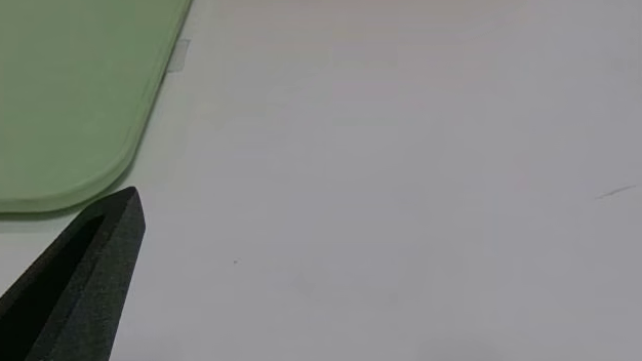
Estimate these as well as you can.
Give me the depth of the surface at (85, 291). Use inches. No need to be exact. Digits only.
4

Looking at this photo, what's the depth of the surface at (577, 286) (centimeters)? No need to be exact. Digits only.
23

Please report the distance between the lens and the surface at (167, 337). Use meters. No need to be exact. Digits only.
0.22

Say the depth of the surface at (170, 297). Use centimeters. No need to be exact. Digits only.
23

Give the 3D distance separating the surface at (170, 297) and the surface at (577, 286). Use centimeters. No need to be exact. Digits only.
14

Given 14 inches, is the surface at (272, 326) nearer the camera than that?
Yep

